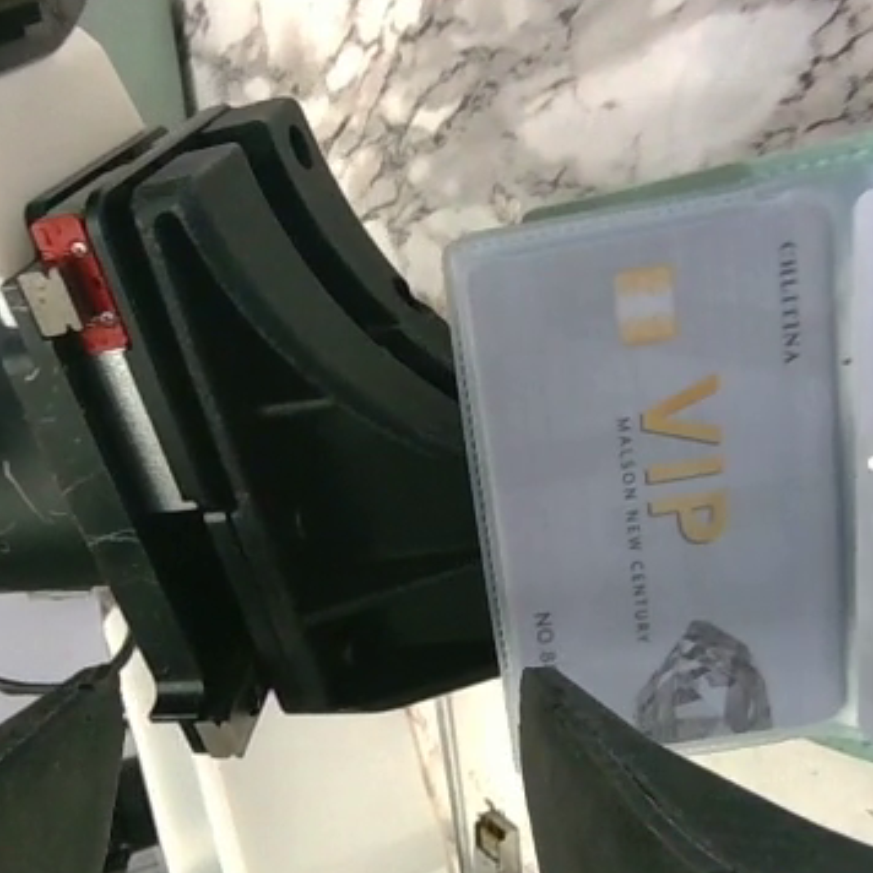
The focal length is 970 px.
Input: How deep is the pale VIP card at x=651, y=378 relative to the fingertips, in the gripper's pointing direction? Answer in inches. No need to be exact.
Output: 1 in
Input: For the pale VIP card at x=651, y=378, what's the left/right correction for the gripper? Answer in inches. No need to be exact.
Output: right by 2 in
